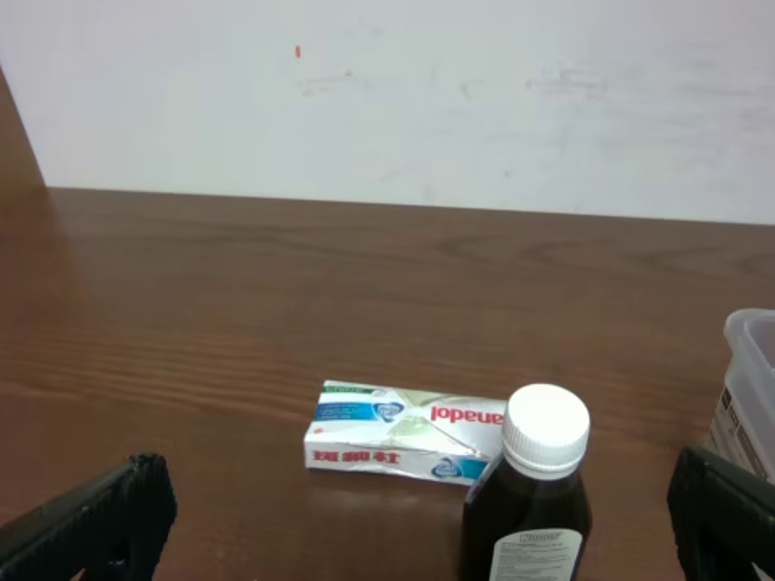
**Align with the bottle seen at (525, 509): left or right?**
right

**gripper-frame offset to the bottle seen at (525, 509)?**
4.3 cm to the right, then 8.4 cm down, then 6.7 cm forward

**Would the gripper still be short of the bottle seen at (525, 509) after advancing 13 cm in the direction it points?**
no

